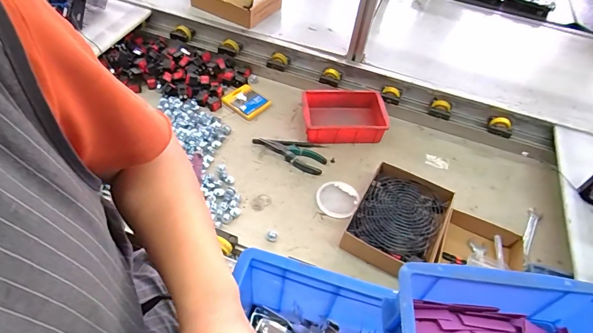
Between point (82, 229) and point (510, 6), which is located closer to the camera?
point (82, 229)

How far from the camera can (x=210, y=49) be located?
1.031 m

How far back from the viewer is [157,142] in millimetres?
294

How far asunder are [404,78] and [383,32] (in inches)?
15.63

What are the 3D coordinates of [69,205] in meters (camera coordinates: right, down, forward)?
(-0.132, 0.023, 0.215)

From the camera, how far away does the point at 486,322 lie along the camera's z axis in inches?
15.09

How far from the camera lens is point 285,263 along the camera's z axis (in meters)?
0.435

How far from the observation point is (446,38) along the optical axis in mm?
1232

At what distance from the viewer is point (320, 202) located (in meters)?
0.762

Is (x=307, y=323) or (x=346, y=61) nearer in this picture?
(x=307, y=323)

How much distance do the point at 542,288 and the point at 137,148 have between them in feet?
1.277

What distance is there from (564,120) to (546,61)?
516 mm

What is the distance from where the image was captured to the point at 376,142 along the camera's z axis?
0.887 meters

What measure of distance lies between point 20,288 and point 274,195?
603mm

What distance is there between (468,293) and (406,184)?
40.9 cm

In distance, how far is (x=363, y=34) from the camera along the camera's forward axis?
0.944m

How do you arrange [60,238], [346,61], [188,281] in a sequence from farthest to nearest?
1. [346,61]
2. [188,281]
3. [60,238]

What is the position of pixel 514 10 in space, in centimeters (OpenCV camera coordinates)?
(74.9, -53.8, 126.3)

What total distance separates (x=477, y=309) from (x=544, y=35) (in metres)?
1.235

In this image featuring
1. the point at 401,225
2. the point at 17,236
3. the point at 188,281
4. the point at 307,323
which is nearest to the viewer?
the point at 17,236

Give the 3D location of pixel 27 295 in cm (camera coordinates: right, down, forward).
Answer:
(-13.4, 6.4, 18.3)

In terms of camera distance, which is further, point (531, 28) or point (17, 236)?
point (531, 28)

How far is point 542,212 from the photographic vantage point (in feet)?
2.647
